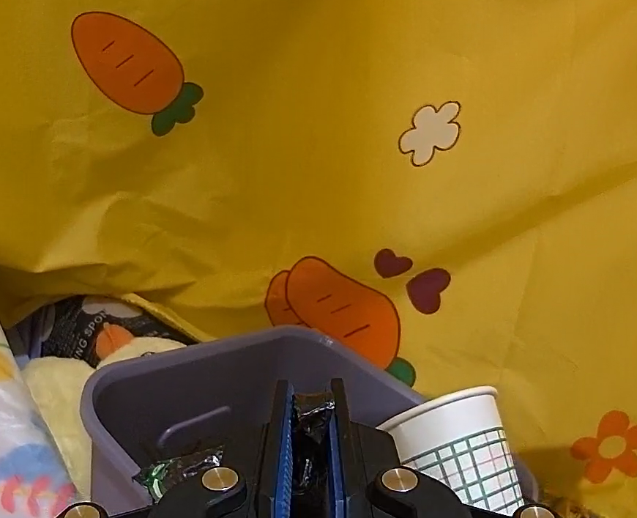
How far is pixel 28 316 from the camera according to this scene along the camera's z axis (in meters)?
0.463

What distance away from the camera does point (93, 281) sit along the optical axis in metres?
0.452

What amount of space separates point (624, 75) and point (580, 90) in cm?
4.6

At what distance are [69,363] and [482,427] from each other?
0.356m

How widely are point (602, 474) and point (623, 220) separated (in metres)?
0.245

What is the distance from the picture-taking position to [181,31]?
15.04 inches

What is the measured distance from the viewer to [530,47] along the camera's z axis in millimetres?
338

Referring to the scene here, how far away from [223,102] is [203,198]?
0.113 meters

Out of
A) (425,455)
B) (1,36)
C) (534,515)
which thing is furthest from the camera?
(1,36)

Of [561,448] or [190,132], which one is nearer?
[561,448]

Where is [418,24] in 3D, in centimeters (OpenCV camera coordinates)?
(10.0, -23.5, 39.5)

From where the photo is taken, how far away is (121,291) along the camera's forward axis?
47.9 centimetres

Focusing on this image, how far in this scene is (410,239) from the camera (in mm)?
403

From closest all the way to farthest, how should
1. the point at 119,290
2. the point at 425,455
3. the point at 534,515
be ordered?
the point at 534,515 < the point at 425,455 < the point at 119,290

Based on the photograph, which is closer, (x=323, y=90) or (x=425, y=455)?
(x=425, y=455)

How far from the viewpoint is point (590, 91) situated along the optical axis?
1.030ft

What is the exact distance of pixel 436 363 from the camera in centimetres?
43.3

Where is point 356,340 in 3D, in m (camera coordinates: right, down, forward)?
(0.042, 0.089, 0.483)

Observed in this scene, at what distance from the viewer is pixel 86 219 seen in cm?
42.4

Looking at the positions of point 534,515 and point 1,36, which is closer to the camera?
point 534,515

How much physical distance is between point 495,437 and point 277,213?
1.220 feet

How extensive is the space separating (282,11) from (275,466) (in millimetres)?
465

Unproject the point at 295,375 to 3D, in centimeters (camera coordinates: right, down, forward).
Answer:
(-1.9, 9.7, 36.2)
